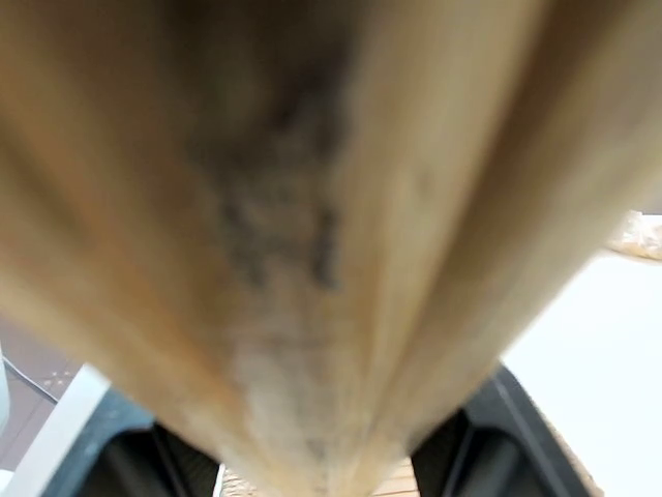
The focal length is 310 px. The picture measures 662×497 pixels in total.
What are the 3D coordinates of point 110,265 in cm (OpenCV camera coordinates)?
(-3.6, 0.0, 5.4)

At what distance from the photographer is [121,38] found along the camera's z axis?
0.044 meters

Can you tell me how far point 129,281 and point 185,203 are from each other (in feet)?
0.056

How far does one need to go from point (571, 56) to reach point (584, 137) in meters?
0.012

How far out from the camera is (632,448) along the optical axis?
238mm

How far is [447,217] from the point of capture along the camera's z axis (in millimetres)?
49

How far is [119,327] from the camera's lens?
0.055m

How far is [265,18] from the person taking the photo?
0.132ft

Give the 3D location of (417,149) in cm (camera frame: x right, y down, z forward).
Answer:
(1.4, -1.7, 4.7)

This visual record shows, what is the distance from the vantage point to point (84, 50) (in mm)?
46

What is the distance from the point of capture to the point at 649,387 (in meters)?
0.286

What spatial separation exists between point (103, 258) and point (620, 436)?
0.365 metres

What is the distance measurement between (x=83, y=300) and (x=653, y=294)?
62.2 centimetres

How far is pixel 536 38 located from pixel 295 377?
0.062 metres

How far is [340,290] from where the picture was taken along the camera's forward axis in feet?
0.164

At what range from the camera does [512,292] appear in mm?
54

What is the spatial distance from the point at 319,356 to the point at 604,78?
61mm

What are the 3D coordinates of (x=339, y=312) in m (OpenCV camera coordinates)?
(0.003, 0.007, 0.051)
